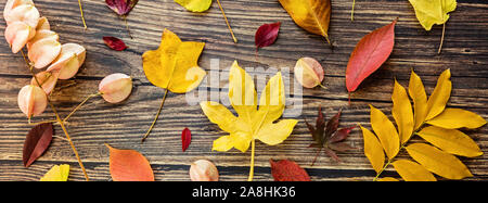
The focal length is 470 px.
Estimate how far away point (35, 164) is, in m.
0.426
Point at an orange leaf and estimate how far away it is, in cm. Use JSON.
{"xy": [129, 166], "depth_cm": 41.9}
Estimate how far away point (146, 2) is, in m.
0.429
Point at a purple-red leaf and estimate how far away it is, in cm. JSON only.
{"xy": [370, 55], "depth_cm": 41.4}
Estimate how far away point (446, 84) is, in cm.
42.4
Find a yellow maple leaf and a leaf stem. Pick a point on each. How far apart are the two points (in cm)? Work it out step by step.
Yellow maple leaf: pixel (249, 114), depth: about 41.6 cm
Leaf stem: pixel (58, 119), depth: about 42.4 cm
Gap across the image: about 17.5 cm
Depth gap = 42.4 - 41.6 = 0.8 cm
Total distance = sqrt(gap across the image^2 + depth gap^2) = sqrt(17.5^2 + 0.8^2) = 17.5 cm
